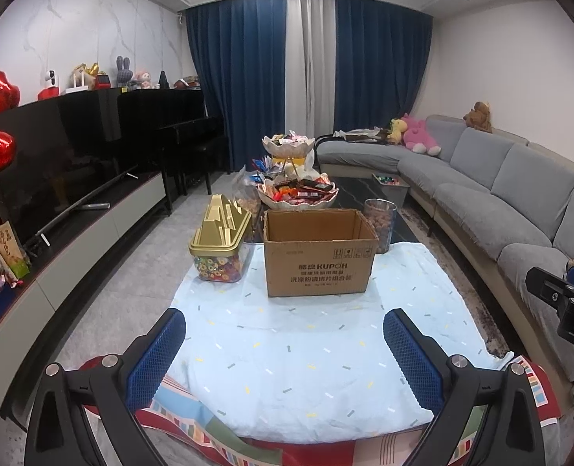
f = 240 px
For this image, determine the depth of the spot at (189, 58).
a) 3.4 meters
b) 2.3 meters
b
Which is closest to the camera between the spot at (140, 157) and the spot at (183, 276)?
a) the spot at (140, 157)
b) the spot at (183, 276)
b
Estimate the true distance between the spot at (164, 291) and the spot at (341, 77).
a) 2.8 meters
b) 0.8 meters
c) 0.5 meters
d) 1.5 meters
a
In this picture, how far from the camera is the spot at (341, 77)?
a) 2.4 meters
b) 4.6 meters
a
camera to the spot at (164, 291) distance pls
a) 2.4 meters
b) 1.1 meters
b
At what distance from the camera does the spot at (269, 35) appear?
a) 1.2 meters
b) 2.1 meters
b
